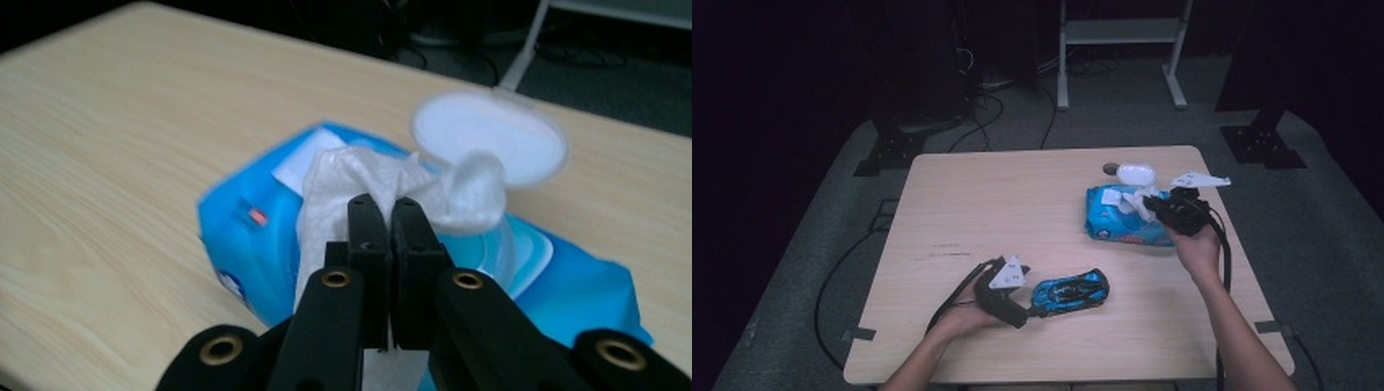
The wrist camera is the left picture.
nearer of the blue wipes pack @ (253, 234) and the surface at (398, 238) = the surface at (398, 238)
camera-to-surface at (661, 69) distance = 156.1 centimetres
camera depth of the surface at (163, 107) = 37.3 centimetres
the surface at (63, 352) distance to camera = 20.5 centimetres
the surface at (183, 326) z-depth = 21.2 centimetres
the surface at (214, 54) distance from lens = 45.2 centimetres
sensor-to-surface at (574, 193) distance = 27.4 centimetres
line length the blue wipes pack @ (253, 234) to the surface at (183, 326) = 8.6 centimetres
